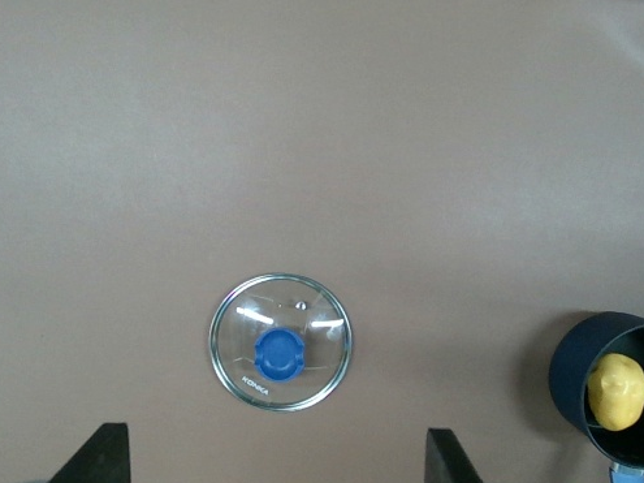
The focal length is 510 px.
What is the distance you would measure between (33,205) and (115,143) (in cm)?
12.1

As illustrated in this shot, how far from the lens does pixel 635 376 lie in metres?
0.58

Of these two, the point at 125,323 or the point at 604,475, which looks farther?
the point at 604,475

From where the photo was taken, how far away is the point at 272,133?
1.963 ft

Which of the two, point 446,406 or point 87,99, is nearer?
point 87,99

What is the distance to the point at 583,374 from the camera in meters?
0.56

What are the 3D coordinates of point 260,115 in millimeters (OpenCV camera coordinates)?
(-72, -147, 596)

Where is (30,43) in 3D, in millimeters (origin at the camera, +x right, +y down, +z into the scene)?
(-333, -226, 574)

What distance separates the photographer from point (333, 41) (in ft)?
1.96

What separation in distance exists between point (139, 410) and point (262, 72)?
434 millimetres

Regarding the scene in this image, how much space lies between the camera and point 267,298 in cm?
60.8

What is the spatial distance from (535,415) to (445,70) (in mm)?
444

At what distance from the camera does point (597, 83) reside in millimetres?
620

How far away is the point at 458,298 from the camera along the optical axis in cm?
62.4

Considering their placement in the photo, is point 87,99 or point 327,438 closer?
point 87,99

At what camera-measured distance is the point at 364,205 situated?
610 mm

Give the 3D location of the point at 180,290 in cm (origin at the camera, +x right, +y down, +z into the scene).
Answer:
(-17.1, 6.0, 60.2)

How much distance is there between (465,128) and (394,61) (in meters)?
0.11

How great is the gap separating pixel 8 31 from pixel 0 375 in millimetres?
403

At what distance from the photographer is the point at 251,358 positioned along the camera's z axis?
0.61 metres

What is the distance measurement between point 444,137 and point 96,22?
0.42 meters
